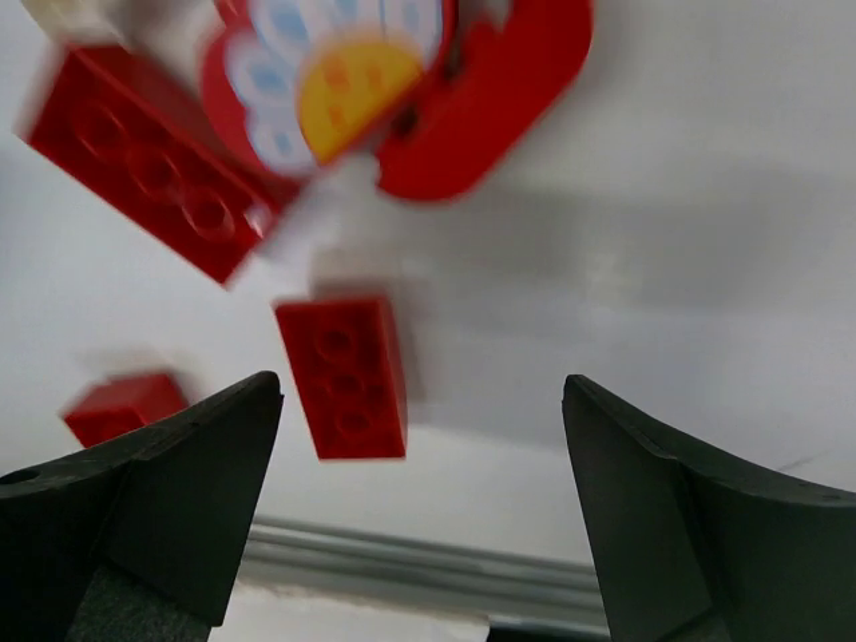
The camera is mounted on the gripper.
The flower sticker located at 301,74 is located 84 mm from the end effector's fingertips.
